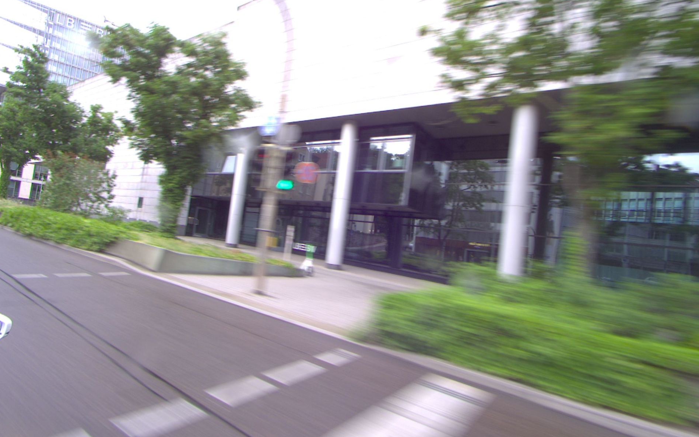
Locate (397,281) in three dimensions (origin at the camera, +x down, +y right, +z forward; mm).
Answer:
(2539, 2032, 15089)

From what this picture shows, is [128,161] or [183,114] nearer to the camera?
[183,114]

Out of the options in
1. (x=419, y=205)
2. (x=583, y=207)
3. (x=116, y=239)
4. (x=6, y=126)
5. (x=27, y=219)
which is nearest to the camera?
(x=583, y=207)

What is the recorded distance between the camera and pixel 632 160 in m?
6.29

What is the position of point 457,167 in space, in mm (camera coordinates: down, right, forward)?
(-2265, 5018, 16959)

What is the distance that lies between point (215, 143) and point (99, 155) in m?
10.7

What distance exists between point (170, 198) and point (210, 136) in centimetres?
284

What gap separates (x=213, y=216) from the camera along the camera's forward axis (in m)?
27.2

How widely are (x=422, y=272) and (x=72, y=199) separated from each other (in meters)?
16.1

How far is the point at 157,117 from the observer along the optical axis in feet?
43.5

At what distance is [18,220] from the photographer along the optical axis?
12359 millimetres

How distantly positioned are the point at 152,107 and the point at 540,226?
661 inches

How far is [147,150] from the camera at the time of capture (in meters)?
14.0

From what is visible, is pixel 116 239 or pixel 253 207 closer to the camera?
pixel 116 239

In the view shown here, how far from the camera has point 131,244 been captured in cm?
883

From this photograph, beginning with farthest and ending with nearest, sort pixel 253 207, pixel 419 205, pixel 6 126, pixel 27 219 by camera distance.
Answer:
pixel 6 126 → pixel 253 207 → pixel 419 205 → pixel 27 219

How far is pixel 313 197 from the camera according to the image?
1851 cm

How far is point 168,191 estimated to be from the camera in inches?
541

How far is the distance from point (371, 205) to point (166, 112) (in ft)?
28.9

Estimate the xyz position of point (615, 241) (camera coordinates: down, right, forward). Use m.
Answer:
(0.79, 9.66, 13.07)

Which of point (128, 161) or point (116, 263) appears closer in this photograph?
point (116, 263)

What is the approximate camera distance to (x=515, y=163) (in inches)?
484

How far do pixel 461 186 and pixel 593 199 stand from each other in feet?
33.5
